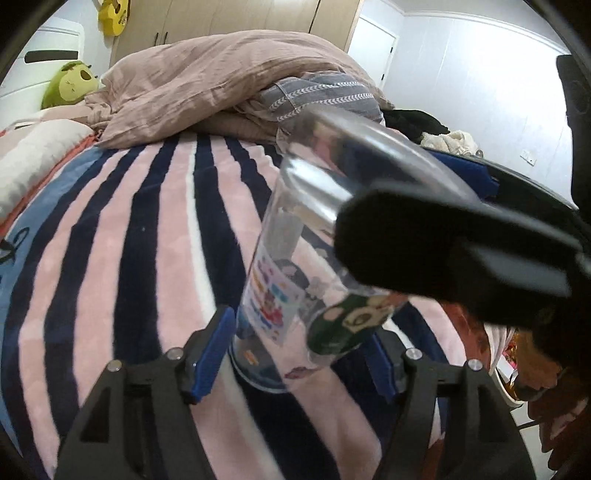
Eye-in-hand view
more distant of the spot at pixel (252, 129) / the striped blanket at (155, 258) - the spot at pixel (252, 129)
more distant of the spot at pixel (396, 73) / the spot at pixel (137, 157) - the spot at pixel (396, 73)
more distant of the spot at pixel (240, 69) / the spot at pixel (205, 336) - the spot at pixel (240, 69)
more distant of the spot at pixel (194, 359) / the spot at pixel (245, 326) - the spot at pixel (245, 326)
spatial distance the spot at pixel (396, 73) to the spot at pixel (194, 359) - 3484 mm
spatial distance the spot at pixel (252, 129) to the striped blanket at (155, 258) - 443 mm
